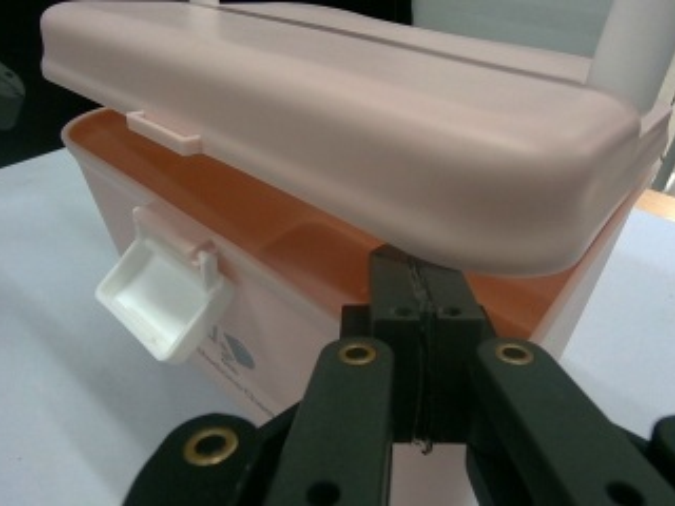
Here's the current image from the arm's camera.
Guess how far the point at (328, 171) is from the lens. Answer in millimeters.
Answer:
Its depth is about 86 millimeters.
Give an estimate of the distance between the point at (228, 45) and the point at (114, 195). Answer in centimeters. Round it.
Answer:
It comes to 11 centimeters.
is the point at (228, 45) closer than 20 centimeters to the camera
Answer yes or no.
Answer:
Yes.
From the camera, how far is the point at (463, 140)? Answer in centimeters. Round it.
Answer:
Estimated at 7 centimeters.
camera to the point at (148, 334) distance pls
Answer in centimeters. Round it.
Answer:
Depth: 15 centimeters.
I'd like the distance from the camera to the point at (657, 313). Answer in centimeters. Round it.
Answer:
It's 28 centimeters away.
